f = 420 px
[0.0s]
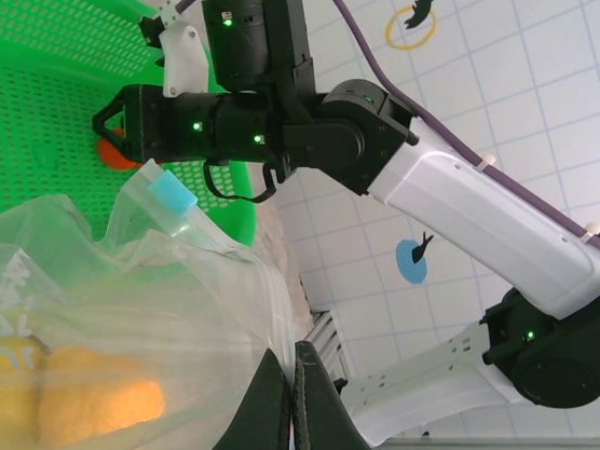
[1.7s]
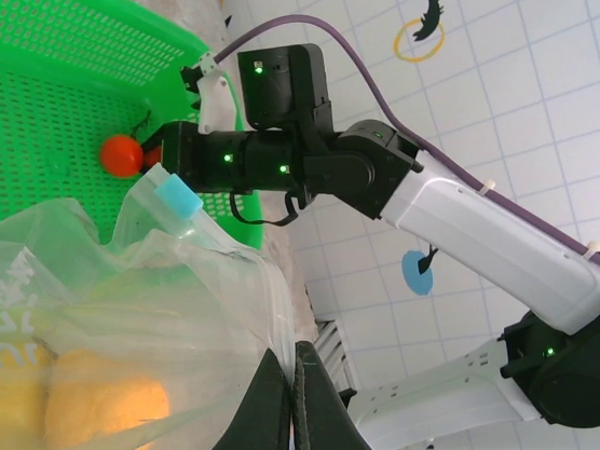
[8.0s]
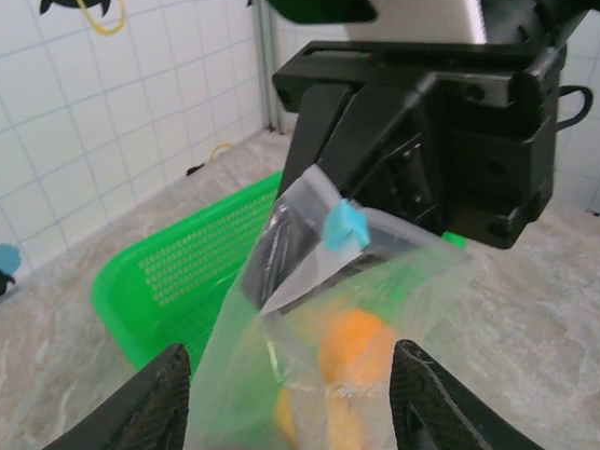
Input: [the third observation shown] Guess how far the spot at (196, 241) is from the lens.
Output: About 51.8 cm.
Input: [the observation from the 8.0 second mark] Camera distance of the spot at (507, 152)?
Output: About 13.5 cm.
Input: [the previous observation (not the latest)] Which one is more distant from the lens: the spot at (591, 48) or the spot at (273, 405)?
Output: The spot at (591, 48).
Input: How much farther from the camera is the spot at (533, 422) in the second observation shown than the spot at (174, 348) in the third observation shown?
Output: 64.1 cm.
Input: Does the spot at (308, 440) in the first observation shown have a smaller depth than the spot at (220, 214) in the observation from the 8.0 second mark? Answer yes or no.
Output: Yes.
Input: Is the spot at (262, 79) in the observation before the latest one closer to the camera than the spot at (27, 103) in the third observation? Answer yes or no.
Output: Yes.
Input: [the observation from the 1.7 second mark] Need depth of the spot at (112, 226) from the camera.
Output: About 42.3 cm.
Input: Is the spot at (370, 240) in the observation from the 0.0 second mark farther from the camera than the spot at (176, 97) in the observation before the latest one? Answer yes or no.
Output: Yes.
